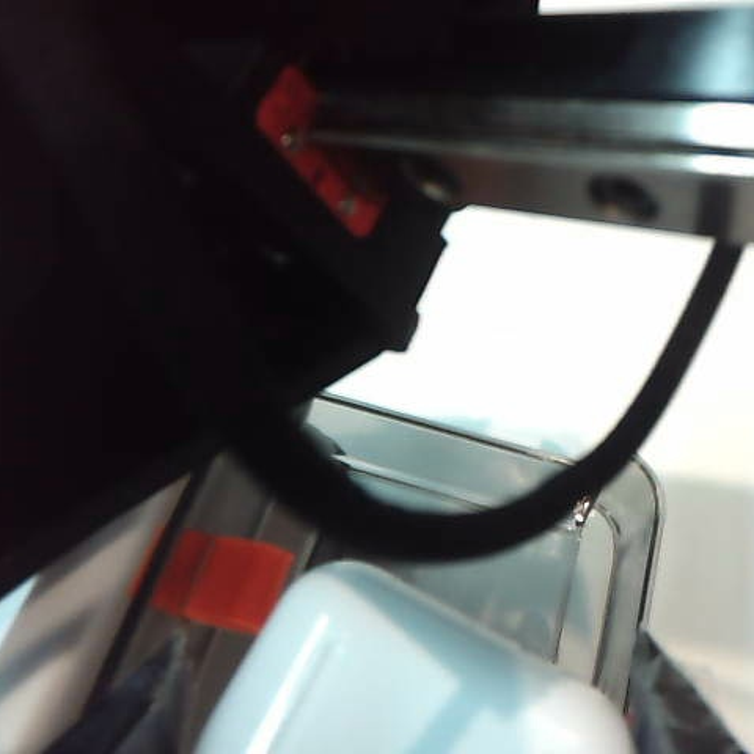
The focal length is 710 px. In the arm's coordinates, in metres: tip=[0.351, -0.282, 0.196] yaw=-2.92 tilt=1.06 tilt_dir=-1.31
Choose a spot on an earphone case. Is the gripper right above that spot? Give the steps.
Earphone case: pixel (412, 684)
Going straight down, the gripper lands at: (420, 678)
Offset right in the picture: about 0.000 m
Offset up in the picture: about -0.001 m
Picture right, in the arm's axes = (cos(yaw), sin(yaw)) = (cos(-2.92), sin(-2.92)) = (-0.976, -0.220)
Picture up, in the arm's axes = (-sin(yaw), cos(yaw)) = (0.220, -0.976)
Move = offset right * picture right + offset up * picture up = 0.000 * (-0.976, -0.220) + (-0.001) * (0.220, -0.976) = (0.000, 0.001) m
Goal = tip + move = (0.351, -0.282) + (0.000, 0.001) = (0.351, -0.281) m
Distance to move = sqrt(0.000^2 + 0.001^2) = 0.001 m
Lined up (within 0.02 m)? 0.001 < 0.02, so yes
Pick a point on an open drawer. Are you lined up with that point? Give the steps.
Open drawer: pixel (599, 536)
Going straight down, the gripper lands at: (420, 678)
Offset right in the picture: about 0.045 m
Offset up in the picture: about 0.073 m
Picture right, in the arm's axes = (cos(yaw), sin(yaw)) = (cos(-2.92), sin(-2.92)) = (-0.976, -0.220)
Picture up, in the arm's axes = (-sin(yaw), cos(yaw)) = (0.220, -0.976)
Move = offset right * picture right + offset up * picture up = 0.045 * (-0.976, -0.220) + 0.073 * (0.220, -0.976) = (-0.028, -0.081) m
Goal = tip + move = (0.351, -0.282) + (-0.028, -0.081) = (0.323, -0.363) m
Distance to move = sqrt((-0.028)^2 + (-0.081)^2) = 0.086 m
Lined up (within 0.02 m)? 0.086 >= 0.02, so no
